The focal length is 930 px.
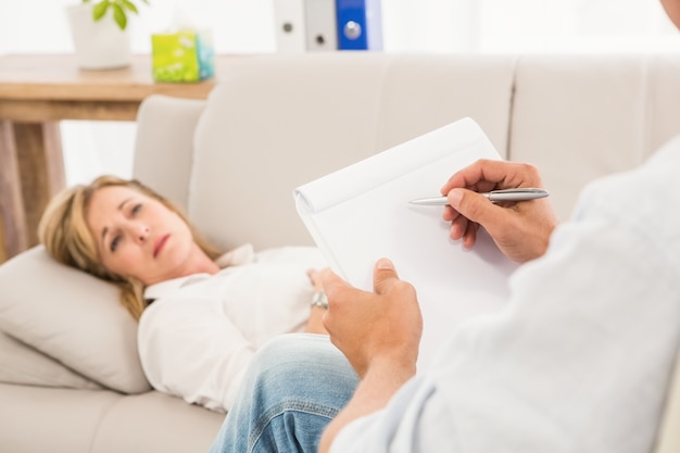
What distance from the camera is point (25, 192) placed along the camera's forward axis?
9.04ft

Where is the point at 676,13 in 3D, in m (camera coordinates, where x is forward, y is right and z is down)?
(0.66, 0.24, -0.15)

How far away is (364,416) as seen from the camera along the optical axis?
0.78 m

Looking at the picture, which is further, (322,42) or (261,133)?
(322,42)

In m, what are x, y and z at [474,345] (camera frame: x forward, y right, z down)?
(0.59, 0.09, 0.08)

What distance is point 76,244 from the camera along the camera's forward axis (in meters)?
1.87

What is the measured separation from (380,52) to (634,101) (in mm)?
556

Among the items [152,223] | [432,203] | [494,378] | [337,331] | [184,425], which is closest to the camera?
[494,378]

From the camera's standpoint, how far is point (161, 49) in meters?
2.41

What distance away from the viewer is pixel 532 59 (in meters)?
1.84

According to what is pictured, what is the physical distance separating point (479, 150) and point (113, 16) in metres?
1.70

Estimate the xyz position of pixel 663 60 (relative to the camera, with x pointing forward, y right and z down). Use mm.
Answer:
(1742, 606, -312)

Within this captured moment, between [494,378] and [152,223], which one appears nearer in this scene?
[494,378]

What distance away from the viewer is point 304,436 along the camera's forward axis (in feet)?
3.59

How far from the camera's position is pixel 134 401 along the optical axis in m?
1.67

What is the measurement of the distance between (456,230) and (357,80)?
2.83ft

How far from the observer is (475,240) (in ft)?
3.75

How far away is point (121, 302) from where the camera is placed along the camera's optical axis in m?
1.80

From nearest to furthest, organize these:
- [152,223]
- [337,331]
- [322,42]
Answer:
[337,331] < [152,223] < [322,42]

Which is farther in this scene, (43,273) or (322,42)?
(322,42)

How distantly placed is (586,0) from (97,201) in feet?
5.00

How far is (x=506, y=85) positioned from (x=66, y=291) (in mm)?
939

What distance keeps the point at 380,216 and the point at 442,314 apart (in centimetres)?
14
